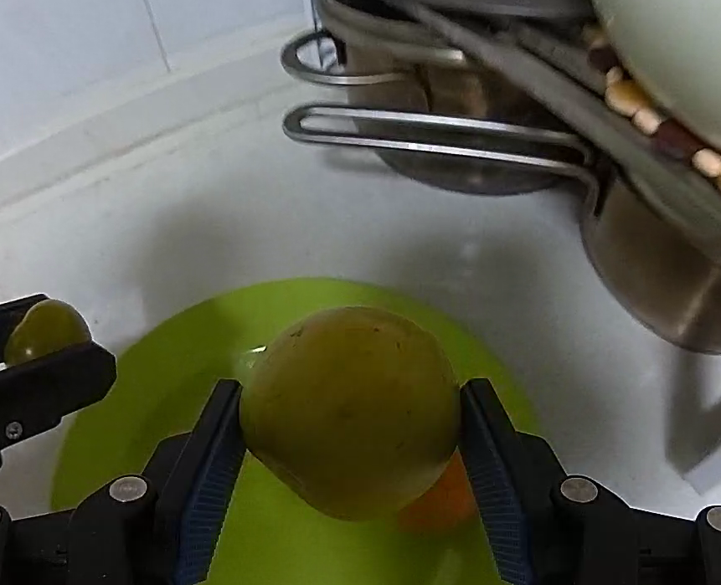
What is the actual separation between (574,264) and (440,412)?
208 millimetres

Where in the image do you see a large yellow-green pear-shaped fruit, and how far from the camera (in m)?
(352, 413), 0.094 m

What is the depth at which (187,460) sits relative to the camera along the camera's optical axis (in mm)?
85

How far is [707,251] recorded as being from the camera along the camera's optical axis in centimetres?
18.0

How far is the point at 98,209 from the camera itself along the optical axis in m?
0.34

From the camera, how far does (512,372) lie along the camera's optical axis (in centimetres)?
24.1

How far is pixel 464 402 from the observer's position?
109 millimetres

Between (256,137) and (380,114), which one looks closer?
(380,114)

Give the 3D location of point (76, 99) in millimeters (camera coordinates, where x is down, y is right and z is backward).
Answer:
(-149, -225, -342)

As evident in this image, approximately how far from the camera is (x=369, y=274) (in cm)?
28.5

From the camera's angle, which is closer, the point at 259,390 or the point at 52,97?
the point at 259,390

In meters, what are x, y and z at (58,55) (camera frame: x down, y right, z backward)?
(-0.175, -0.230, -0.311)

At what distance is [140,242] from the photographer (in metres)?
0.32

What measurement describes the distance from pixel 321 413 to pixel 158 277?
0.24 m

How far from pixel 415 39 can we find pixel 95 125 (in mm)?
267

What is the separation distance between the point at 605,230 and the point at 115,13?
1.183 feet

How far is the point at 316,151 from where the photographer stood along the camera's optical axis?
356mm

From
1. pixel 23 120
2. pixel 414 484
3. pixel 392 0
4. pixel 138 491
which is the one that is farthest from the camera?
pixel 23 120
